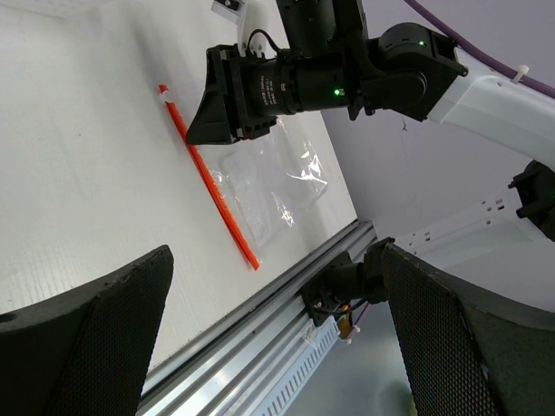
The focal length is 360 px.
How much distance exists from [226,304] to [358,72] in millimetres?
299

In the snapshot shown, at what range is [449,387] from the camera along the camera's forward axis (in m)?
0.089

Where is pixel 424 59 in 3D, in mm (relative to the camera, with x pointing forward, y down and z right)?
(295, -125, 124)

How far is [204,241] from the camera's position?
0.429m

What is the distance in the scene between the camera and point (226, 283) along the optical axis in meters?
0.442

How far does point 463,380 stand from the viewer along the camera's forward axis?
0.082 m

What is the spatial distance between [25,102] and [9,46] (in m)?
0.050

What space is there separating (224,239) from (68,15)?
291 millimetres

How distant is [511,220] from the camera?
415 mm

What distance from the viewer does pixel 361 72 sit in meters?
0.319

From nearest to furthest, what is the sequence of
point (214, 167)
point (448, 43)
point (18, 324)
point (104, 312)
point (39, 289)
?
1. point (18, 324)
2. point (104, 312)
3. point (39, 289)
4. point (448, 43)
5. point (214, 167)

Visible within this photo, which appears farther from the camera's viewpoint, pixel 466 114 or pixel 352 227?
pixel 352 227

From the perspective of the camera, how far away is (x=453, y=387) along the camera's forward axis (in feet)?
0.285

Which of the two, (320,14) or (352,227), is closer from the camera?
(320,14)

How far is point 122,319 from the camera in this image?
10.1 centimetres

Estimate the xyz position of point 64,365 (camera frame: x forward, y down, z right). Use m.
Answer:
(0.074, 0.033, -0.045)

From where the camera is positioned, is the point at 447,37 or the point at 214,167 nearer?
the point at 447,37

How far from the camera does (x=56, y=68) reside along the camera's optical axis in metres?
0.331

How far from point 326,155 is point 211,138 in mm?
425

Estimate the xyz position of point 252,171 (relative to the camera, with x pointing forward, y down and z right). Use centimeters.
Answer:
(54.6, -5.6, -3.8)

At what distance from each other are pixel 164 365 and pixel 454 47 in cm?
40.2

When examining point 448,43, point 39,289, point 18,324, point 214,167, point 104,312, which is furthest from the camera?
point 214,167

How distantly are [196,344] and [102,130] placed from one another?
24.3 centimetres
